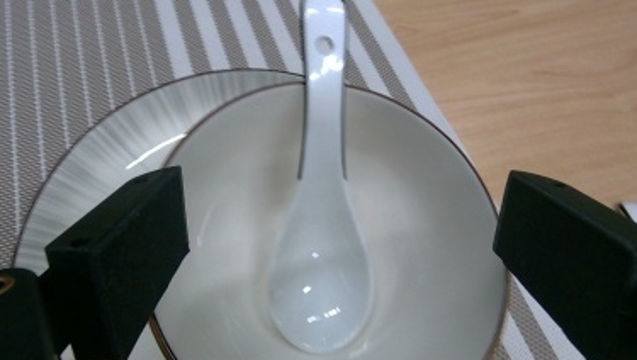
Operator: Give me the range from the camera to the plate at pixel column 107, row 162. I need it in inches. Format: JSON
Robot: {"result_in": 6.7}
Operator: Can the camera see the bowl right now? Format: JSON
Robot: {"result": true}
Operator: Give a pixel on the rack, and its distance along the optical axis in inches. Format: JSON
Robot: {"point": null, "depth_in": null}
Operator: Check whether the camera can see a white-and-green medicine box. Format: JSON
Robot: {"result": false}
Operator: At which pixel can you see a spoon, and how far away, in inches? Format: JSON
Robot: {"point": [321, 226], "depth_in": 5.7}
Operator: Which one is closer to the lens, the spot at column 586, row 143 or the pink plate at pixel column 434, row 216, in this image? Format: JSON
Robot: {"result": null}
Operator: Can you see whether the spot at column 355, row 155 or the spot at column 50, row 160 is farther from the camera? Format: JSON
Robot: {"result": "spot at column 50, row 160"}
